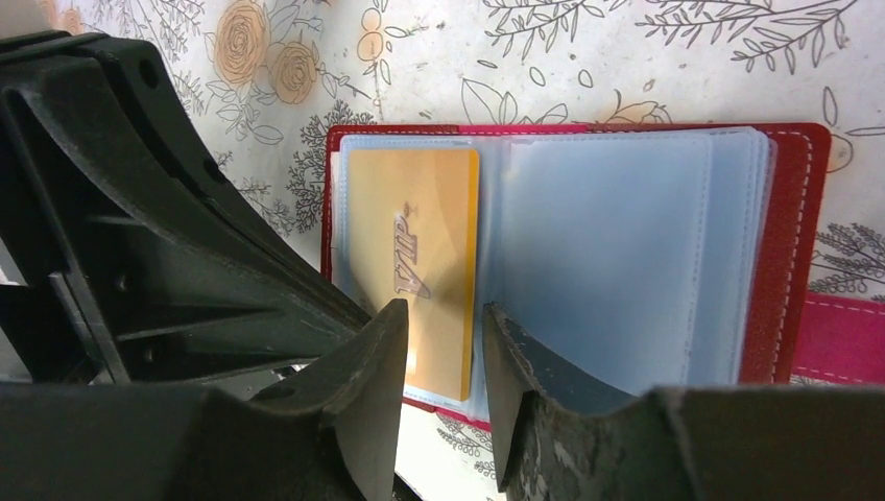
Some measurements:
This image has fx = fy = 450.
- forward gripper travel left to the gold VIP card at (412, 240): 25 millimetres
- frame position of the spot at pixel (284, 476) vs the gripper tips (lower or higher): Lower
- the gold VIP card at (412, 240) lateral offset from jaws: Left: 11 millimetres
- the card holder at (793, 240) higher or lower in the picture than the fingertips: Higher
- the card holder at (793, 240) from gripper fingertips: 97 millimetres
